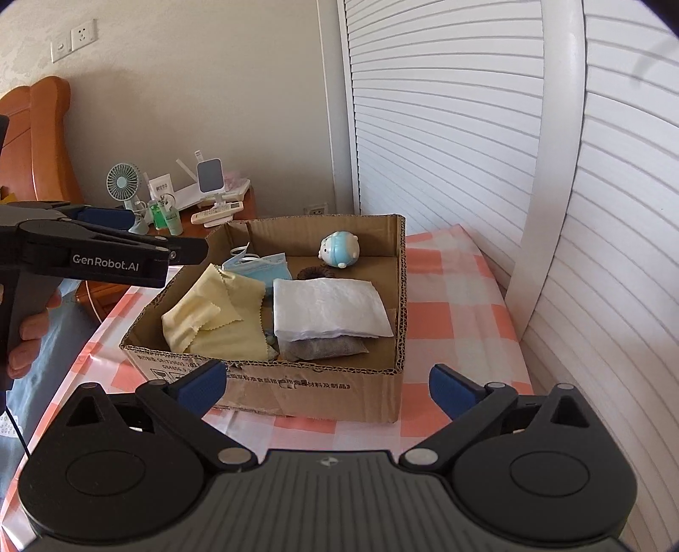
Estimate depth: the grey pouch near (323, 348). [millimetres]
287 mm.
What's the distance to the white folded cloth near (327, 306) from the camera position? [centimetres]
31.7 cm.
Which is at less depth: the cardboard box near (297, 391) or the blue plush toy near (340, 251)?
The cardboard box.
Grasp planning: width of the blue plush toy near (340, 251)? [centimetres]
5.0 cm.
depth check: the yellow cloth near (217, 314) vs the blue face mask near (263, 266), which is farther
The blue face mask.
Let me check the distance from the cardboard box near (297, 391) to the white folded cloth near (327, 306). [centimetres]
10.9 cm.
